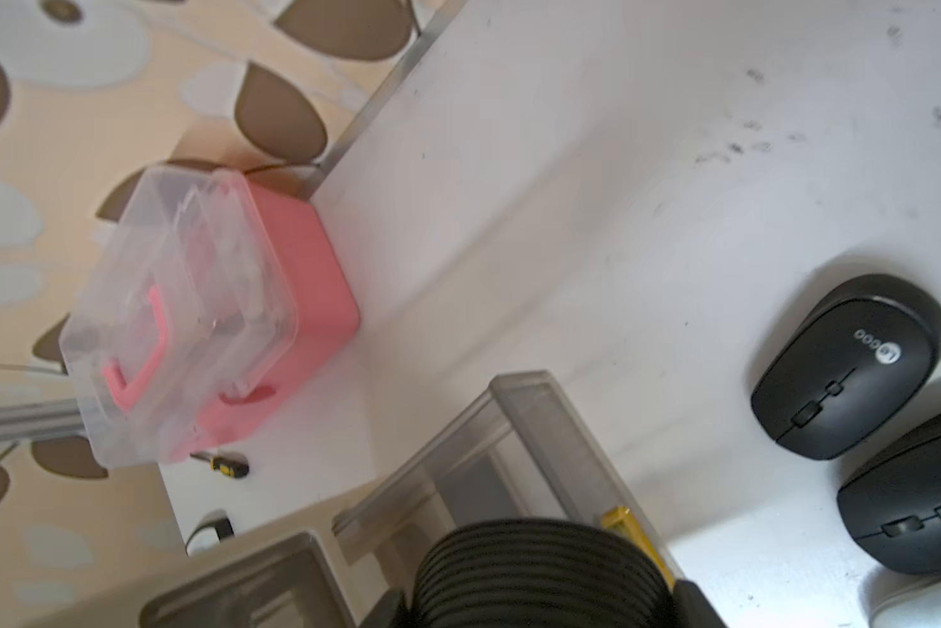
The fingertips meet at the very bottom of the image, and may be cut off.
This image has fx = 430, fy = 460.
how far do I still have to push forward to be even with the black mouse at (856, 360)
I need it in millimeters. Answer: 128 mm
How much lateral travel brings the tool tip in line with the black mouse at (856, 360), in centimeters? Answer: Right 16.0 cm
